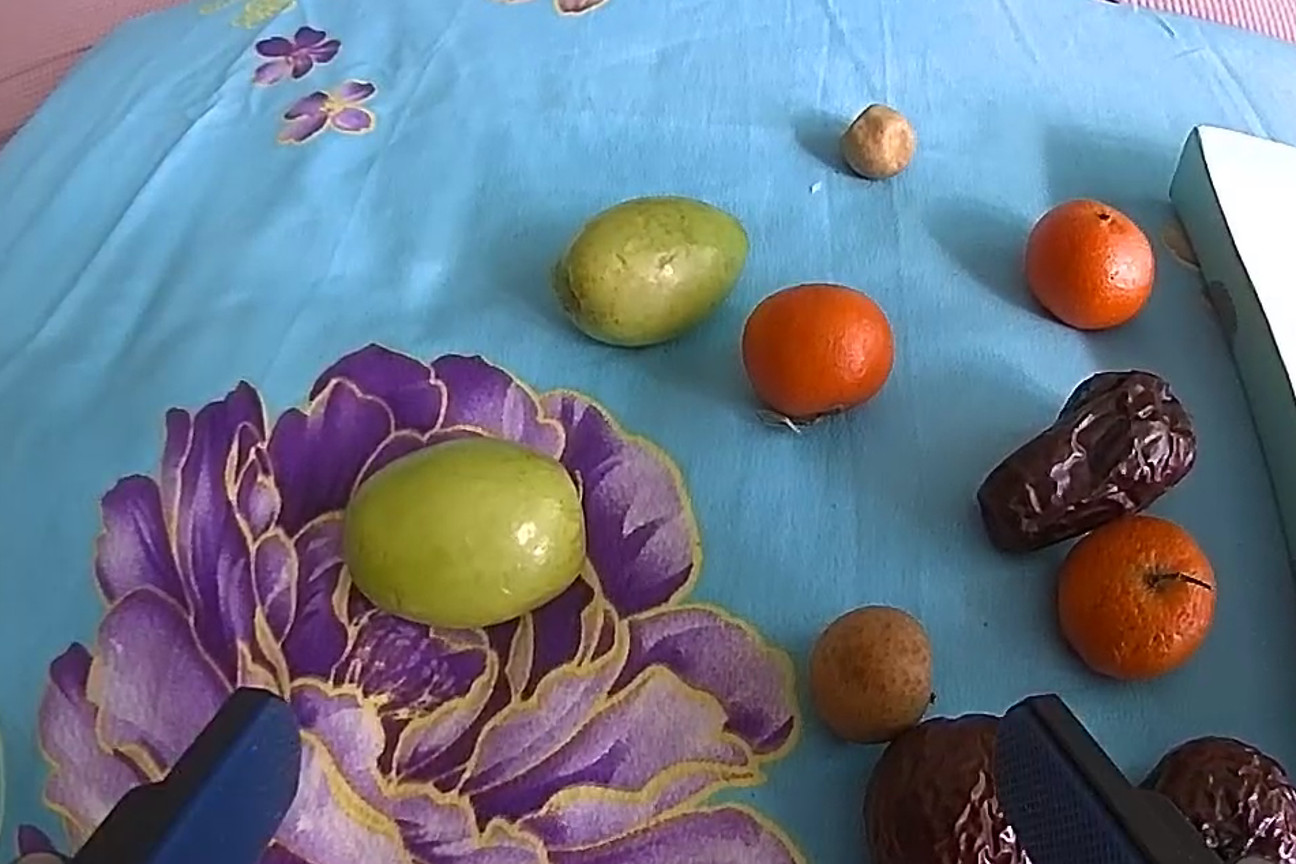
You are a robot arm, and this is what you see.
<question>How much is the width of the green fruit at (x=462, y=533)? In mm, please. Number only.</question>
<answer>50</answer>
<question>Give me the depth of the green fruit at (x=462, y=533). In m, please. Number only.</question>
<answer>0.158</answer>
